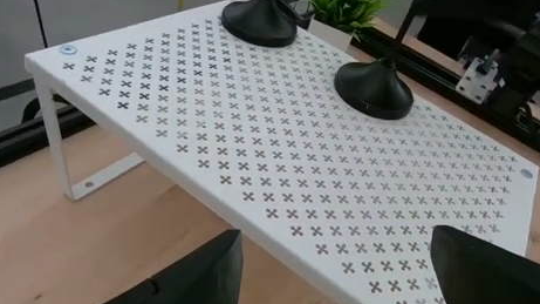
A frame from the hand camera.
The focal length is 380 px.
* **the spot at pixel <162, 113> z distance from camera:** 23.8 cm
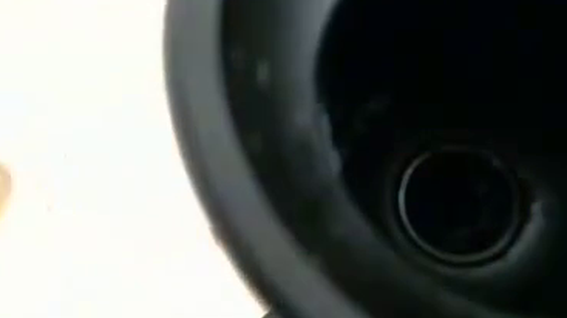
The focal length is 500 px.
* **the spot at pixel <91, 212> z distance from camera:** 40.4 cm
